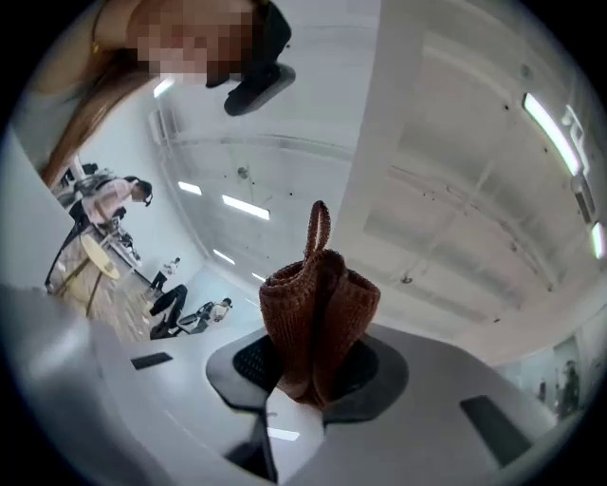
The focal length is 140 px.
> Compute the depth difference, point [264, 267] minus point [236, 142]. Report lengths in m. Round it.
3.7
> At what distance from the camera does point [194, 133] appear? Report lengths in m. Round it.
2.6
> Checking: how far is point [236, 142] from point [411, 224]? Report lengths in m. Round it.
3.8
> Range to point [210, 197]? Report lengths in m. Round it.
4.5
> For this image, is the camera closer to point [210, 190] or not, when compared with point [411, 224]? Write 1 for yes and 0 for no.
0
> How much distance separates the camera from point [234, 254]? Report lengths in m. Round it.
6.7
